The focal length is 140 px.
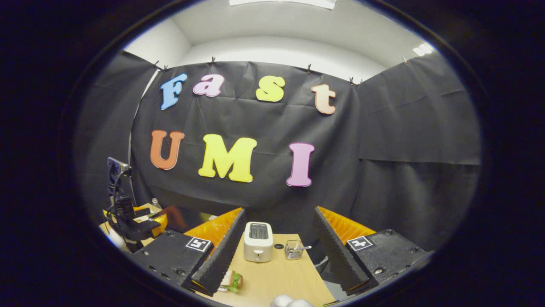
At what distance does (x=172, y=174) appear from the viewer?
73.9cm

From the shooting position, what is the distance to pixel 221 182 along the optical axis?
2.604ft

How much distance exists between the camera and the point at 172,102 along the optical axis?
0.740 metres

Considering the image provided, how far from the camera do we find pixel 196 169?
77.9 cm

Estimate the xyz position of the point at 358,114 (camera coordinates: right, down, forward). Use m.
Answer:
(0.672, -0.383, 0.895)

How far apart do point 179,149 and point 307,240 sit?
3.822 feet

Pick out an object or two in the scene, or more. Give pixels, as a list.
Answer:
- sandwich [231, 280]
- worktop [276, 277]

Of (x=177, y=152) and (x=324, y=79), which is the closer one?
(x=177, y=152)

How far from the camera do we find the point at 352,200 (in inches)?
32.71

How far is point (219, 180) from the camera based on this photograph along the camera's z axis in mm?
794

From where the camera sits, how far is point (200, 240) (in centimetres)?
6.7

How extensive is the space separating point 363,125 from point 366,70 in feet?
3.024

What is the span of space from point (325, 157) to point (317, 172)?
12.4 centimetres

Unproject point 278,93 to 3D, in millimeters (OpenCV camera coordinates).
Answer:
(25, -498, 861)

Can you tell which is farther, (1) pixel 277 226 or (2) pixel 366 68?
(2) pixel 366 68

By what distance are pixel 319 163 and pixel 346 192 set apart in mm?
312

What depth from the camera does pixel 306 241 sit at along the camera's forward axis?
803mm
